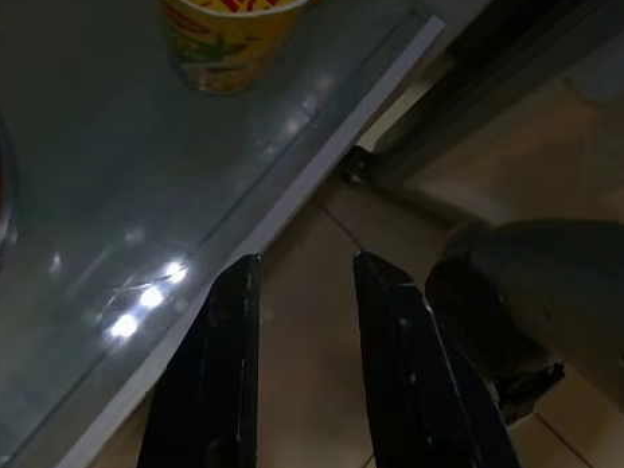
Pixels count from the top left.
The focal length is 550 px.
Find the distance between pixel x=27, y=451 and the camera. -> About 10.9 inches.
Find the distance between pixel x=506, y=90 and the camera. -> About 17.9 inches.
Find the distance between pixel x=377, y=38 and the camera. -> About 15.0 inches.
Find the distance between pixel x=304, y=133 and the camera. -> About 14.1 inches.
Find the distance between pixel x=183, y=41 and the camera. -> About 10.5 inches.
